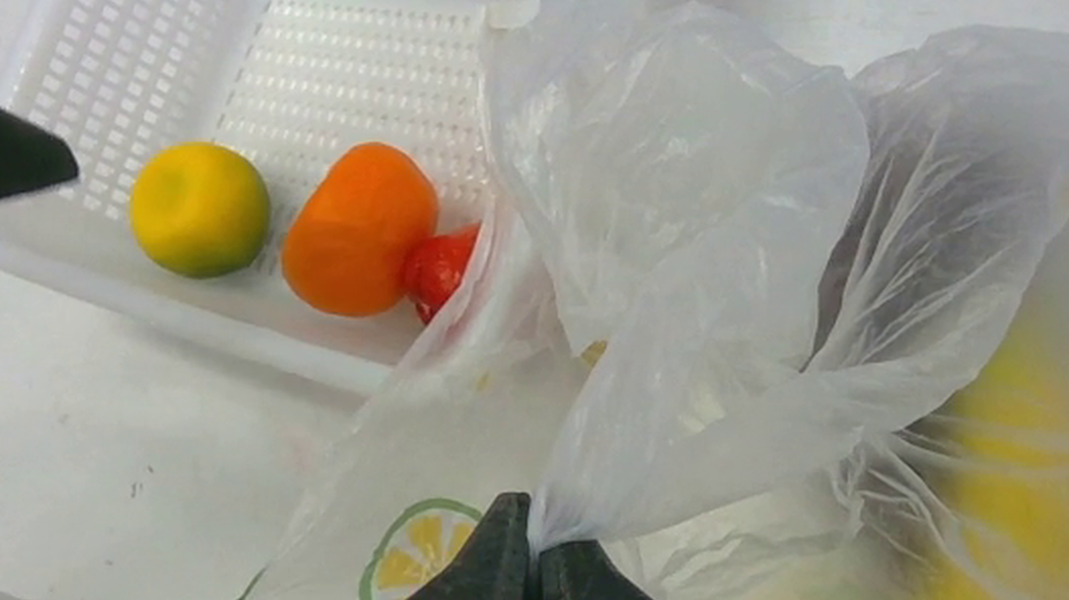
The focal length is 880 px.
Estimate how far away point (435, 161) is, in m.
0.474
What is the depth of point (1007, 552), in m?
0.327
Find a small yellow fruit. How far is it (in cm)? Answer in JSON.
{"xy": [199, 193], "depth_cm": 46.2}
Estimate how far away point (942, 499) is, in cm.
33.6
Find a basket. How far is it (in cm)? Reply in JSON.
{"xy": [260, 35], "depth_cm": 55.1}
